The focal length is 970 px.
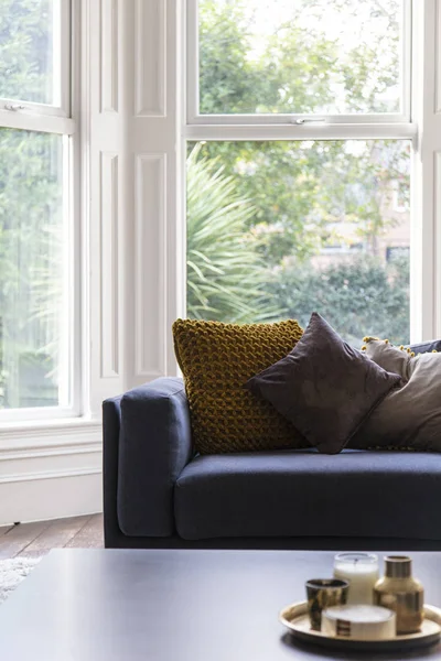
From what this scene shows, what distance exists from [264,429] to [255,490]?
1.52 feet

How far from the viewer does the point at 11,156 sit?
4.48m

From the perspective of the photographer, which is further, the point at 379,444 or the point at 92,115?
the point at 92,115

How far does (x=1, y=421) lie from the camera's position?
14.6 ft

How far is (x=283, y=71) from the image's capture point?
16.3 feet

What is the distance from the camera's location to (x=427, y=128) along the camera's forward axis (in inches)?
190

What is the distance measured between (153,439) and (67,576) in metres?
0.97

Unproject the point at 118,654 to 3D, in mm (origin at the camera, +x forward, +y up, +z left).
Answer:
(1394, -468, 147)

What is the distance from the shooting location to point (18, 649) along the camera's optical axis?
56.0 inches

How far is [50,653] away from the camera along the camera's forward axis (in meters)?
1.40

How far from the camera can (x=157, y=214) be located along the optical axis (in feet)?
15.8

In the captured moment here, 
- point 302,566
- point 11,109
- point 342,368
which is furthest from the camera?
point 11,109

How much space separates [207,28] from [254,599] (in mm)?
3868

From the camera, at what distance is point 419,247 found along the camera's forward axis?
16.0 ft

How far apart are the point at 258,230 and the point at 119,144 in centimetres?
84

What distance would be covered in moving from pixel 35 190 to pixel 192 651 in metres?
3.47

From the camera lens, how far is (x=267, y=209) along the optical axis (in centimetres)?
502

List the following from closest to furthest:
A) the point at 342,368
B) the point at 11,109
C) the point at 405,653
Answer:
the point at 405,653
the point at 342,368
the point at 11,109

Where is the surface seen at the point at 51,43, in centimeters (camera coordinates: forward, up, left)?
(462, 137, 81)

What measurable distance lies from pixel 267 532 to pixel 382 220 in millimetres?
2684

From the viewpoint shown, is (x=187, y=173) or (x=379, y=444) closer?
(x=379, y=444)

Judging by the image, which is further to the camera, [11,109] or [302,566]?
[11,109]

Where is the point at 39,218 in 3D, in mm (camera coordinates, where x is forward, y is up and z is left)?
(4590, 531, 861)
